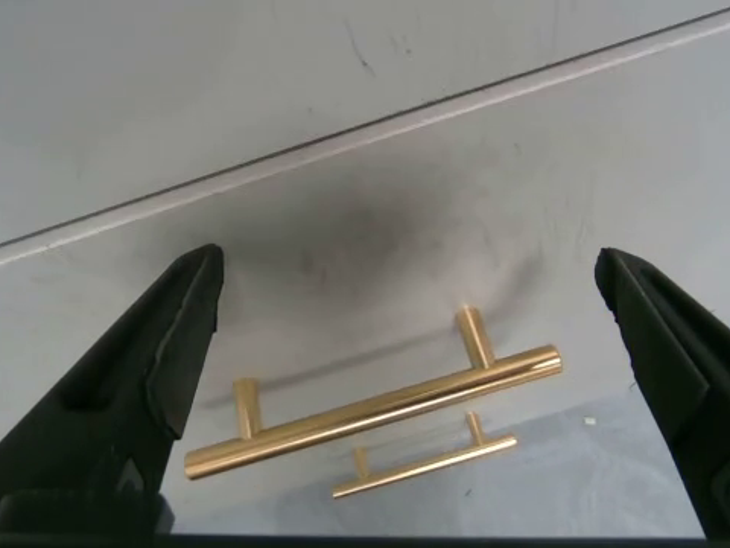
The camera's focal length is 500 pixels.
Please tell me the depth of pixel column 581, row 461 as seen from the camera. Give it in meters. I'd estimate 0.600 m.
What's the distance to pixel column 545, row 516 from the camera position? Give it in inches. About 23.0 in.
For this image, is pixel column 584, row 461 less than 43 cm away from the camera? no
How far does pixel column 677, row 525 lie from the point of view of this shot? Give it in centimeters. About 53.4 cm.
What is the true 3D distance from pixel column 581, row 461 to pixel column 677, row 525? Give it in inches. Roughly 4.4 in.
